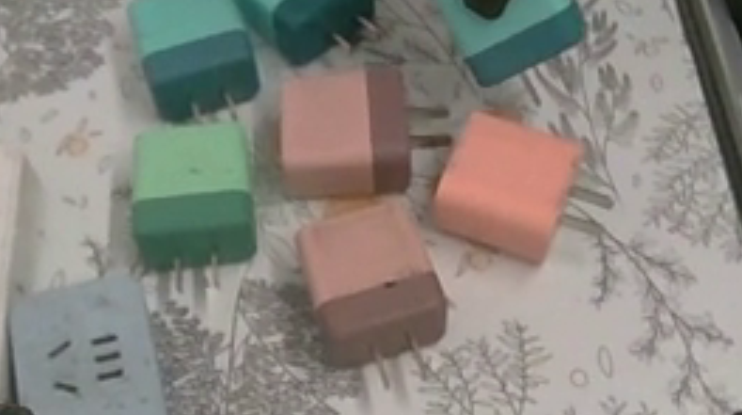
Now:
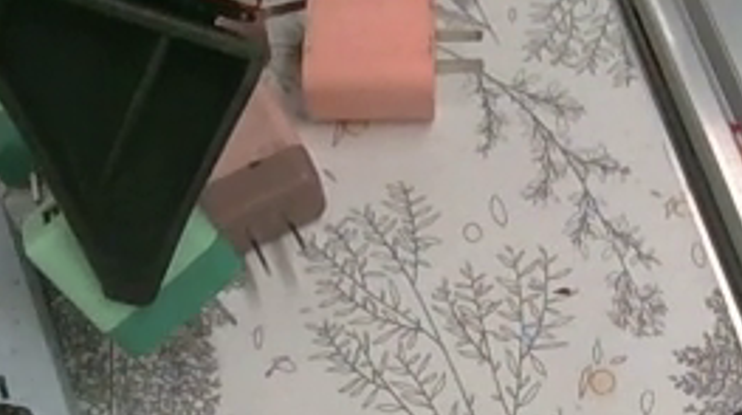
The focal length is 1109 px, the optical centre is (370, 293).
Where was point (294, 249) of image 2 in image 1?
[410, 368]
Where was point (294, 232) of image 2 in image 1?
[413, 352]
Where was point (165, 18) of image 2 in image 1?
moved
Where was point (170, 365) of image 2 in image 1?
out of view
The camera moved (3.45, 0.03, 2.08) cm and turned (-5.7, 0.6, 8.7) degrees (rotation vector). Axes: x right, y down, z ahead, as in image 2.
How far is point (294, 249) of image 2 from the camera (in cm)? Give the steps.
Match in image 1: (410, 368)
Lens distortion: small
Corrected for the turn = (410, 368) rotated by (5.7, -0.6, -8.7) degrees = (401, 252)
Shift in x = 401 - 294 = 107 px
Pixels from centre = 401 - 370 = 31 px
Depth = (focal length · move right - pixels from centre · move ahead) / shift = (1109 · 3.45 - 31 · 2.08) / 107 = (3826.05 - 64.48) / 107 = 3761.57 / 107 = 35.2 cm
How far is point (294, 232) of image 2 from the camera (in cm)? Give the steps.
Match in image 1: (413, 352)
Lens distortion: small
Corrected for the turn = (413, 352) rotated by (5.7, -0.6, -8.7) degrees = (401, 236)
Shift in x = 401 - 294 = 107 px
Pixels from centre = 401 - 370 = 31 px
Depth = (focal length · move right - pixels from centre · move ahead) / shift = (1109 · 3.45 - 31 · 2.08) / 107 = (3826.05 - 64.48) / 107 = 3761.57 / 107 = 35.2 cm
